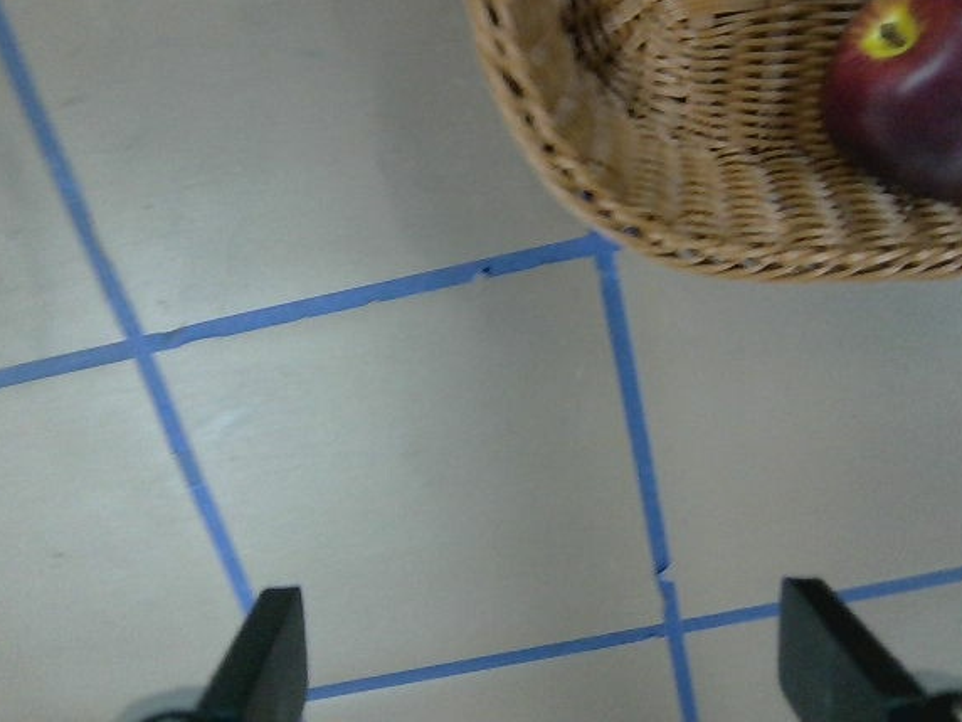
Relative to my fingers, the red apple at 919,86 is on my right.
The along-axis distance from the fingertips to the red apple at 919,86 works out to 5.8 inches.
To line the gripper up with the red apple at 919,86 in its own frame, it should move 6.0 inches right and 5.2 inches up.
